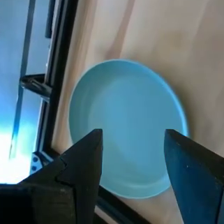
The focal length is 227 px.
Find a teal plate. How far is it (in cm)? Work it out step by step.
Location: (125, 126)
Endpoints: (90, 68), (169, 186)
Apparent span = √((169 - 90)² + (186 - 68)²) = 142 px
Real span ≈ 18.4 cm
Distance = focal length × real span / apparent span = 227 × 18.4 / 142 = 29.4 cm
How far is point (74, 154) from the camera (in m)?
0.077
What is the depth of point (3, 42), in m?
1.979
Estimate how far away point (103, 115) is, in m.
0.335
